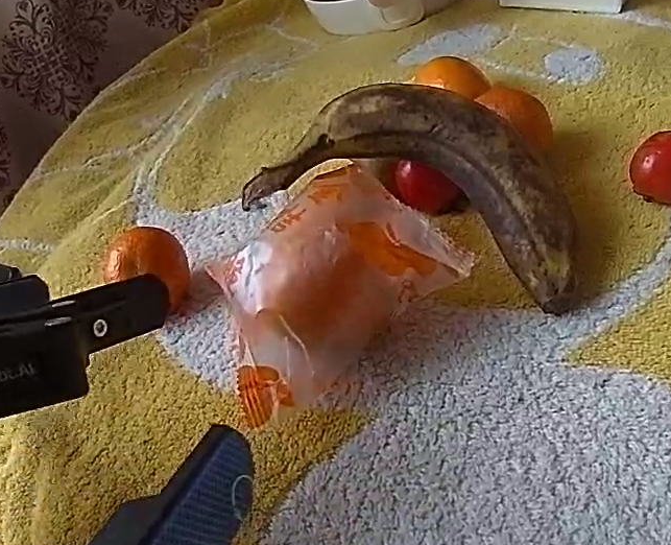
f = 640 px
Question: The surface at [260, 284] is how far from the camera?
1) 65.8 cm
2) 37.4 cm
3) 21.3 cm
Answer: 3

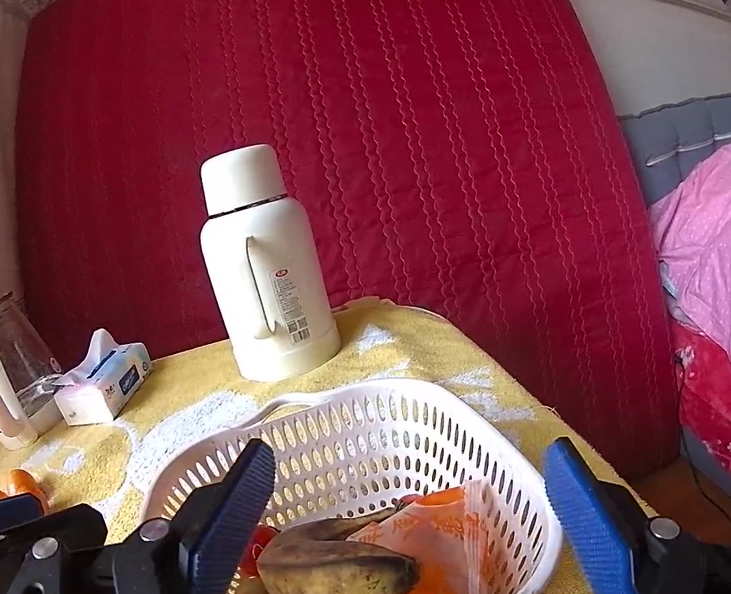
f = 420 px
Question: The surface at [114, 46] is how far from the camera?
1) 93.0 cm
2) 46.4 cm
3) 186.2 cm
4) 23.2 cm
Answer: 1

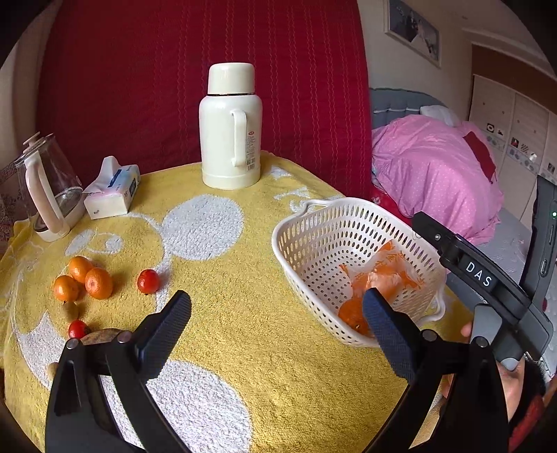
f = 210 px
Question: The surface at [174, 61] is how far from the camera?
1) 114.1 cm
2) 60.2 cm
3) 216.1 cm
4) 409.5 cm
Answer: 2

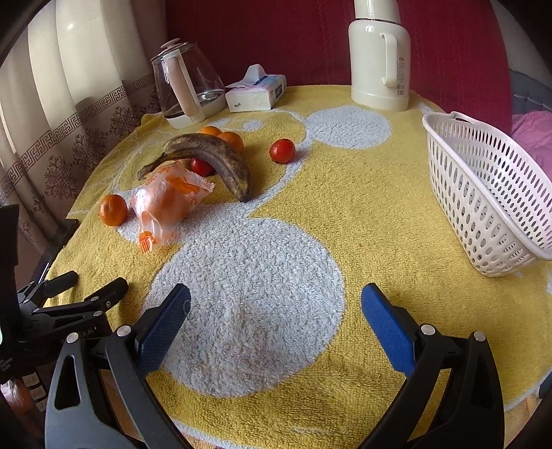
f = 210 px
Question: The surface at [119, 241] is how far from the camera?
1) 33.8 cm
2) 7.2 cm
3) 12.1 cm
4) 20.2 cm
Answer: 4

